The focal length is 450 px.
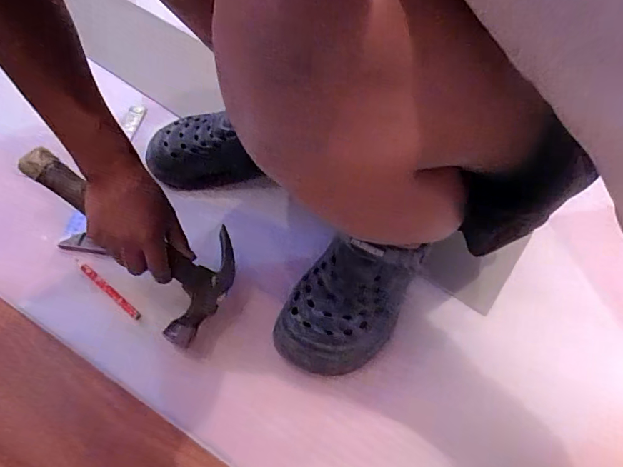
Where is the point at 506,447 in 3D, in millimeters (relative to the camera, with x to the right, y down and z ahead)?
(213, 234, 493)

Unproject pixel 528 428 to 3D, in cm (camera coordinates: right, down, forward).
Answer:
(24.3, 21.8, 50.5)

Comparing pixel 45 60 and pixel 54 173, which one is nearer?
pixel 45 60

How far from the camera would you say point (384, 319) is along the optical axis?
0.540 metres

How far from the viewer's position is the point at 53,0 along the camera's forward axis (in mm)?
429

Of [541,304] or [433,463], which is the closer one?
[433,463]

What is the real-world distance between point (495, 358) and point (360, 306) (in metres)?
0.190

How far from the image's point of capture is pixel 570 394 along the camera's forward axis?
53.6 centimetres

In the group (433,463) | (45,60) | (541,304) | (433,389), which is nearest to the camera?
(45,60)

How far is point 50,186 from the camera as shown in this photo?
515 mm

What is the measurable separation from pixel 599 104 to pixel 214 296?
447 millimetres

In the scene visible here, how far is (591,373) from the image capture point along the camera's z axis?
1.826ft

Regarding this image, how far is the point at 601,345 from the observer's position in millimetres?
585

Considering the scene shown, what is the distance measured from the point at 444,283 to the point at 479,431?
0.191 meters

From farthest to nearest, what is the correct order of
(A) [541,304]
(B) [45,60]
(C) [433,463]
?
1. (A) [541,304]
2. (C) [433,463]
3. (B) [45,60]

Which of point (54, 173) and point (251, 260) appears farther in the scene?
point (251, 260)

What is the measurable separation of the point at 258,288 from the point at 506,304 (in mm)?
337

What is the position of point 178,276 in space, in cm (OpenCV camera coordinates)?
(-15.6, 5.1, 53.2)

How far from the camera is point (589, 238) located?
675 millimetres

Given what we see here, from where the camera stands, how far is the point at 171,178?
0.634 m

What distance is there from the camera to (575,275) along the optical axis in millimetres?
647

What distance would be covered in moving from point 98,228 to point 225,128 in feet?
0.753

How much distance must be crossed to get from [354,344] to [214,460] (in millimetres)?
192
